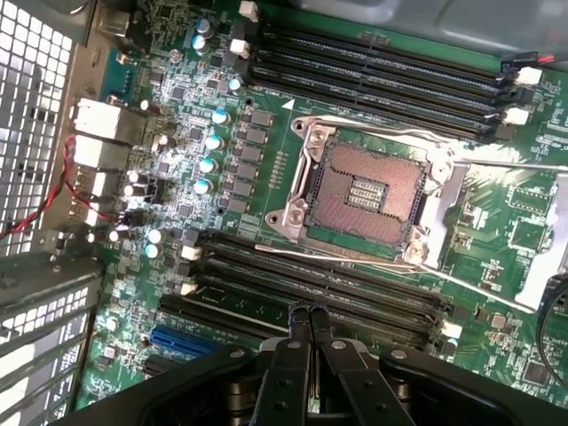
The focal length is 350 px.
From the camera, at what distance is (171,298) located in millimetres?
210

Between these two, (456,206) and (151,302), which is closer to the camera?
(456,206)

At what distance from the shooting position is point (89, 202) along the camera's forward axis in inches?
7.93

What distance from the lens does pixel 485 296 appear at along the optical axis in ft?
0.641

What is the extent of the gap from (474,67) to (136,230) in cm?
21.6

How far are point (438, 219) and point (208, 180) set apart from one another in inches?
5.16

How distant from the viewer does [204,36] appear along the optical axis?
20.0cm

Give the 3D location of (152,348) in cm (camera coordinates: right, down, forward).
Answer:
(-8.3, 8.3, 22.0)

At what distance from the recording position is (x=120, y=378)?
223mm

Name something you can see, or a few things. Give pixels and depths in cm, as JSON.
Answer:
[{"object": "empty chip socket", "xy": [366, 191], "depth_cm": 19.8}]

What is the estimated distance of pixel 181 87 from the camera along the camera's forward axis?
20.7 cm

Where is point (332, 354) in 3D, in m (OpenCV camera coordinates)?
(0.015, 0.041, 0.105)

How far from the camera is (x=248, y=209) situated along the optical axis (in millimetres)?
207

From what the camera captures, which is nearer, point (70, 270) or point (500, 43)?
point (500, 43)

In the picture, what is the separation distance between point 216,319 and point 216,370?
11.3 cm

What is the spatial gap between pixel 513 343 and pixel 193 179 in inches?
8.15

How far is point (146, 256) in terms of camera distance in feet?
0.709
